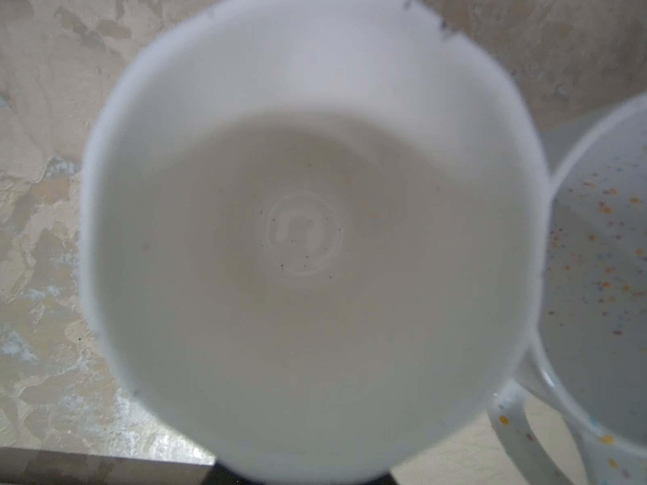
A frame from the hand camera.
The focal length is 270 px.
the spot at pixel x=30, y=194 observed depth = 0.141 meters
the spot at pixel x=141, y=456 observed depth = 0.155 meters
the spot at pixel x=49, y=172 observed depth = 0.142 meters
the spot at pixel x=527, y=69 observed depth = 0.170 meters
